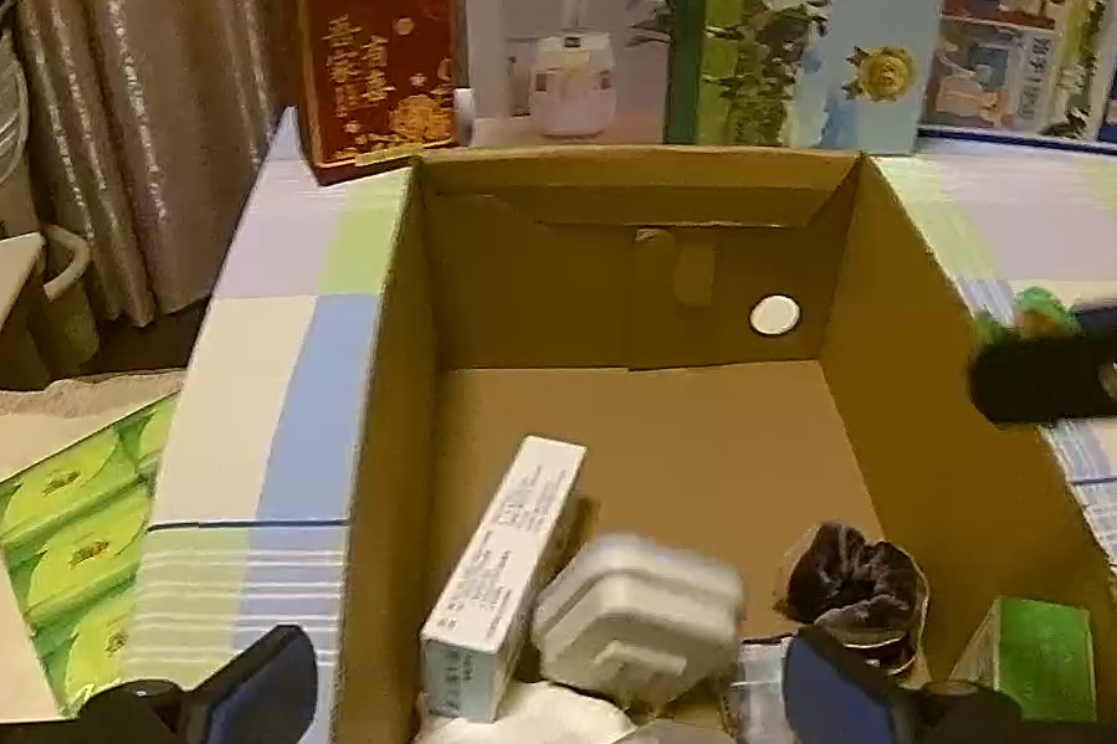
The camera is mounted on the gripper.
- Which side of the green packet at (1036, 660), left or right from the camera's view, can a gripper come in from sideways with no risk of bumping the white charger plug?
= right
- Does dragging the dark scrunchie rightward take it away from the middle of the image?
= yes
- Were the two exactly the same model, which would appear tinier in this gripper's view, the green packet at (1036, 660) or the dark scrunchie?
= the dark scrunchie
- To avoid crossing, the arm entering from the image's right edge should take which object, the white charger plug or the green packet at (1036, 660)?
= the green packet
